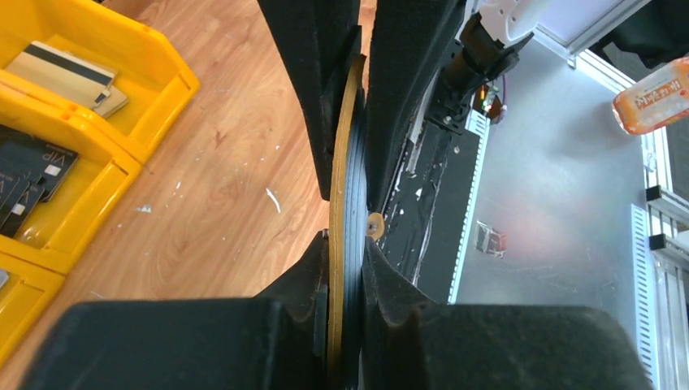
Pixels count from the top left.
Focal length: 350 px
Ignoring sideways offset, the yellow bin at (x=72, y=24) is ahead of the fingertips along the approach axis by 29.3 cm.
In the photo, the yellow bin at (x=72, y=24) is found to the left of the gripper.
Looking through the camera, the black card at (x=22, y=209) is about 32.1 cm away.
The left/right gap between the gripper fingers and the black card at (x=22, y=209) measures 30.5 cm to the left.
